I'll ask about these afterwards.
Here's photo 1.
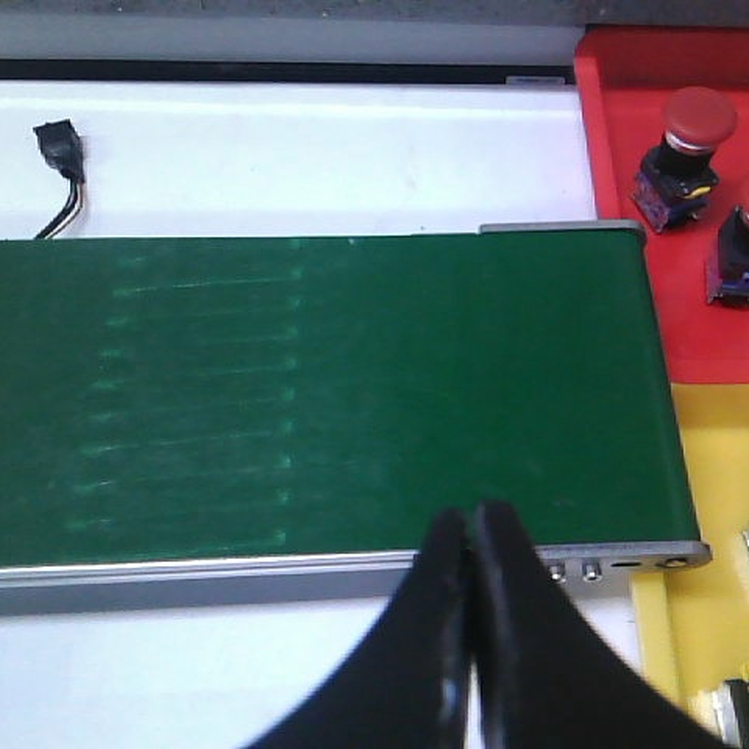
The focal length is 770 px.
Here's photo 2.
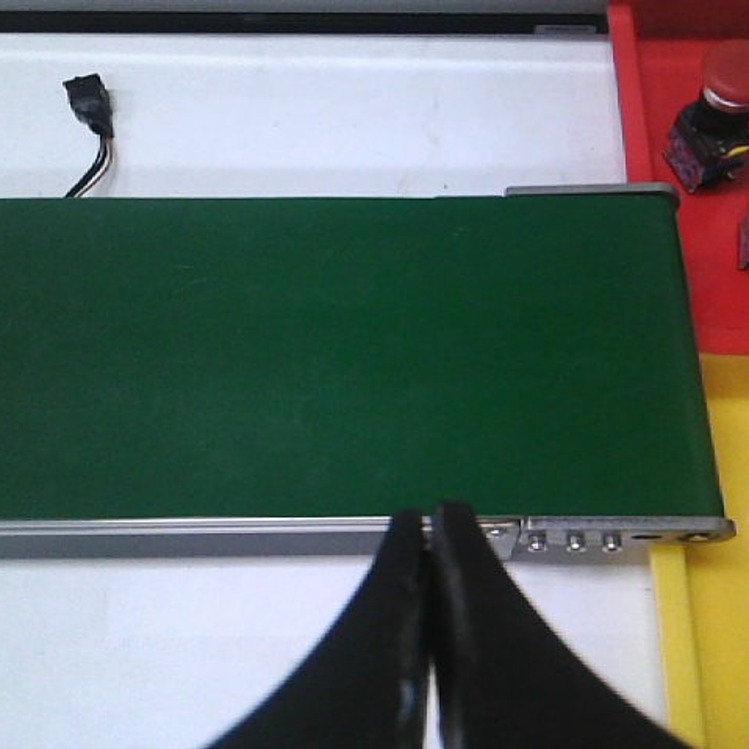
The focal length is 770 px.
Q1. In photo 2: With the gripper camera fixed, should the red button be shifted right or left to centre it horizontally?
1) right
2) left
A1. 2)

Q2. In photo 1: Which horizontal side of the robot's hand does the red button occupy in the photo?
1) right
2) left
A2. 1)

